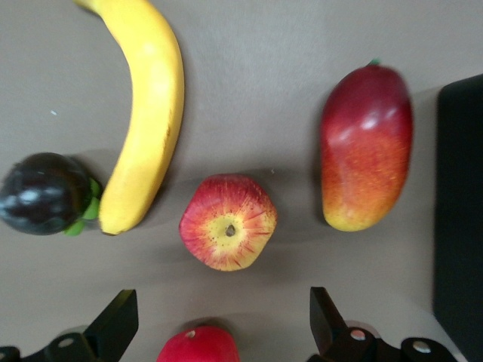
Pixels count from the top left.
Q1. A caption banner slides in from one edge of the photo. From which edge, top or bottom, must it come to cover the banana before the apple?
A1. top

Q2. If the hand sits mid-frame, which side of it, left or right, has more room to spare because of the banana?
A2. right

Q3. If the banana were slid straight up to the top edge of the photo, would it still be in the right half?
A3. no

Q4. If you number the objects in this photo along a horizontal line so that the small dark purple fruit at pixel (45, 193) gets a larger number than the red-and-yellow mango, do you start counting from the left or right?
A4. right

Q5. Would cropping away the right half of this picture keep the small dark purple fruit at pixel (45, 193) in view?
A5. yes

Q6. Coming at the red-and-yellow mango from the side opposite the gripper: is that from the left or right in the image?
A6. right

